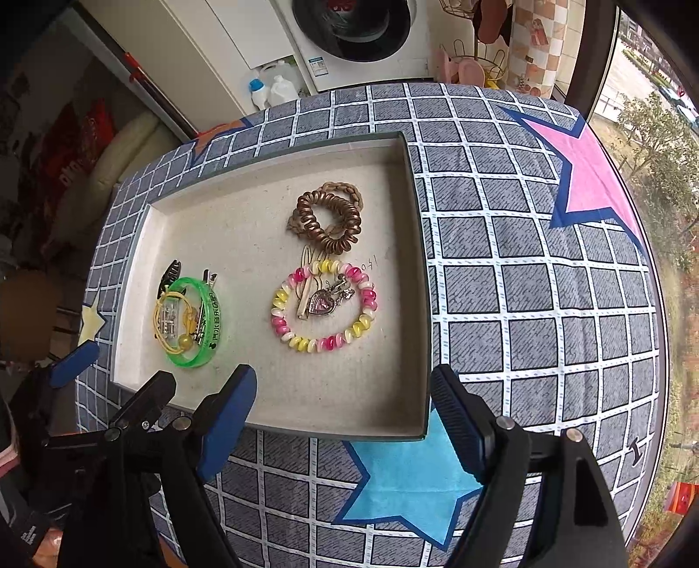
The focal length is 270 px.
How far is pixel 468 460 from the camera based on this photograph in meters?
0.065

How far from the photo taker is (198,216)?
0.250m

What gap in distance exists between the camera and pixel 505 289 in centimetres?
15.9

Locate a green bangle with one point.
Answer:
(216, 318)

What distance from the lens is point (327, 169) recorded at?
21.7 centimetres

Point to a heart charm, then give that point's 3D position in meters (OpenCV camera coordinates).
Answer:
(322, 303), at (-0.013, 0.003, 0.182)

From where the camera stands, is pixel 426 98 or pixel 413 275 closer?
pixel 413 275

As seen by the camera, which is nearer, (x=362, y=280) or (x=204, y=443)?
(x=204, y=443)

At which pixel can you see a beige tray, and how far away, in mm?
(410, 184), 166 mm

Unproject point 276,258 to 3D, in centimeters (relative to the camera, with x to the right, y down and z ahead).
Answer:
(-5.1, -3.1, 20.4)

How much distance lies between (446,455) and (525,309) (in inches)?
4.31

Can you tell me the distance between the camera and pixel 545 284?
150 millimetres

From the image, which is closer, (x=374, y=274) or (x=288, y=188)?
(x=374, y=274)

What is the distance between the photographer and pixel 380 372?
16.4 cm

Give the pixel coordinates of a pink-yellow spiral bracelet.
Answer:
[321,343]

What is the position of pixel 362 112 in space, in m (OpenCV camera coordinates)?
(0.021, -0.196, 0.234)

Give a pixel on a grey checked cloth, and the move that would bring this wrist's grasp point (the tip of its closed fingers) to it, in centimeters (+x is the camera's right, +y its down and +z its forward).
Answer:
[524, 284], offset (12.5, -4.6, 2.6)

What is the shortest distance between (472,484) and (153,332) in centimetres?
31.0

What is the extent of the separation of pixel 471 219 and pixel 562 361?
124 millimetres

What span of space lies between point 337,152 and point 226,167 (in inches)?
4.17

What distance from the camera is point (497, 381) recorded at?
146 millimetres

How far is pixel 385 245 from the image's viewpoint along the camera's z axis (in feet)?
0.606
